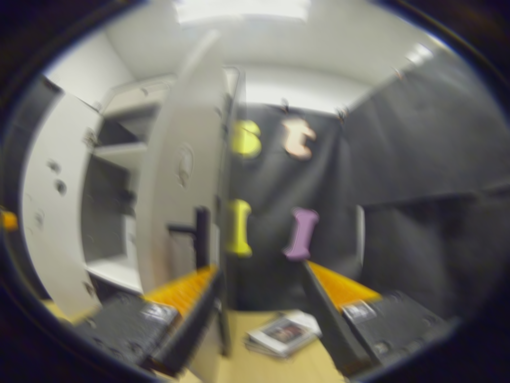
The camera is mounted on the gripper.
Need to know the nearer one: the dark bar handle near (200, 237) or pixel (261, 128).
I'd say the dark bar handle near (200, 237).

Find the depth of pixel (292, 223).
36.9 inches from the camera.

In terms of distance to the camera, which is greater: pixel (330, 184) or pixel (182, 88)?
pixel (330, 184)

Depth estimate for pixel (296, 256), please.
36.0 inches.

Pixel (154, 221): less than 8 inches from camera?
Yes

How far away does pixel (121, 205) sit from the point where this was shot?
22.3 inches or so.

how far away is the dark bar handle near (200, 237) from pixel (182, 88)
Somewhere around 6.3 inches.

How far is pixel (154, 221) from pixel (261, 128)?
It's about 40.6 inches.

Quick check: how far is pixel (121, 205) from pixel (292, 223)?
roughly 34.0 inches

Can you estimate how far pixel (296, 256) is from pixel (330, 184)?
~20.8 inches

